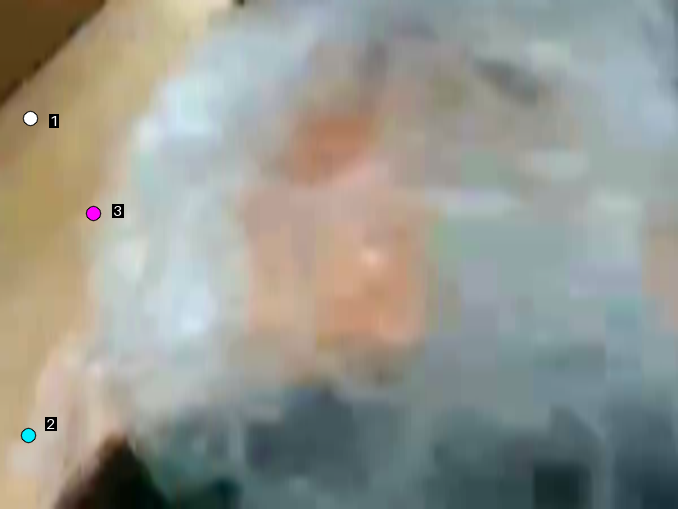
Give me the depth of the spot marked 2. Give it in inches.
Maybe 7.0 inches.
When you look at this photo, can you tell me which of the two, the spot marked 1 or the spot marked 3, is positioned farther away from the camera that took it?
The spot marked 1 is the farther one.
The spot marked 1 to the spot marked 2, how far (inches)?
Best guess: 5.0 inches.
